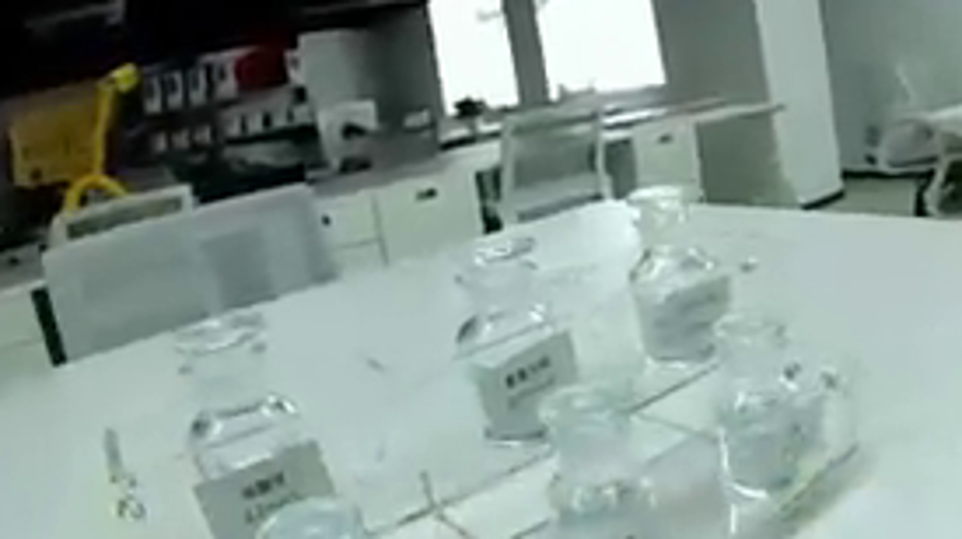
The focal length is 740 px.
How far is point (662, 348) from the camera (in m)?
0.356
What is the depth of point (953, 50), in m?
4.050
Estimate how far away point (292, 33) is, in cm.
522.6
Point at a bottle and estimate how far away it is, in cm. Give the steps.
Pixel: (683, 288)
Opposite edges: (680, 187), (680, 362)
Size in pixels = 362 - 187 = 175 px
Physical size ≈ 9.2 cm
Distance = focal length * physical size / size in pixels = 740 * 9.2 / 175 = 38.9 cm
